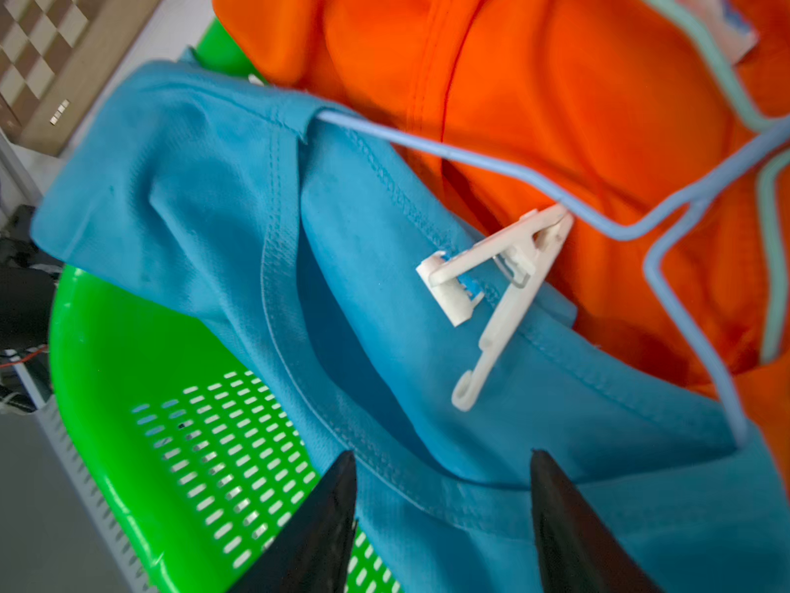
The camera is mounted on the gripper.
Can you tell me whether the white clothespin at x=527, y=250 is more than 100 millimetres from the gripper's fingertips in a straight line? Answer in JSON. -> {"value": false}
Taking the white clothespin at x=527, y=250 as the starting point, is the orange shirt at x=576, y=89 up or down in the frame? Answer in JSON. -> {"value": "up"}
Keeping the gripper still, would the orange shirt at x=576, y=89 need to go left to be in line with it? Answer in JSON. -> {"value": true}
